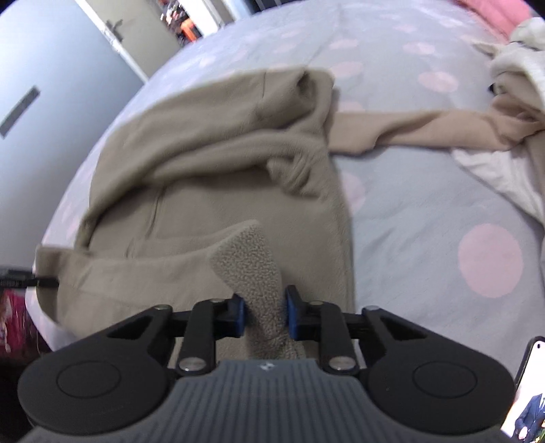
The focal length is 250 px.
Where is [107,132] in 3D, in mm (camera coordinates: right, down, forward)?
(-747, -451, 946)

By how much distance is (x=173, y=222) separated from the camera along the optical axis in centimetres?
31.7

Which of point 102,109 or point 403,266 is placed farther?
point 102,109

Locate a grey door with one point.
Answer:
[68,68]

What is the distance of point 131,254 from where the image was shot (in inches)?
12.70

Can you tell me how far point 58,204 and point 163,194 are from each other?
1588 mm

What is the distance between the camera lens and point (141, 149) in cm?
36.4

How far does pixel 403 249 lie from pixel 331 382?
0.180 m

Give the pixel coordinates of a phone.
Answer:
(531, 391)

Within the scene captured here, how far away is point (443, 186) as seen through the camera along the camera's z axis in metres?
0.208

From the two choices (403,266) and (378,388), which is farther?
(403,266)

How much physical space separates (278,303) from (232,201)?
0.583 ft

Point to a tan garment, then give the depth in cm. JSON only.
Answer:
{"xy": [408, 127], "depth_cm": 24.4}

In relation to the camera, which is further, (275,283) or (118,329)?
(275,283)

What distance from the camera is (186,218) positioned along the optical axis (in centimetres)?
30.6

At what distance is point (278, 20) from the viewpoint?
2.618 feet

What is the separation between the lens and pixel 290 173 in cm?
25.4

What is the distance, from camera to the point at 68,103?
1.243m

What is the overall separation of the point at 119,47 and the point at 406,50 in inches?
86.14

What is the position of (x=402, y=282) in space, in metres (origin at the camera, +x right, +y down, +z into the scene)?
(0.109, 0.043, 0.185)
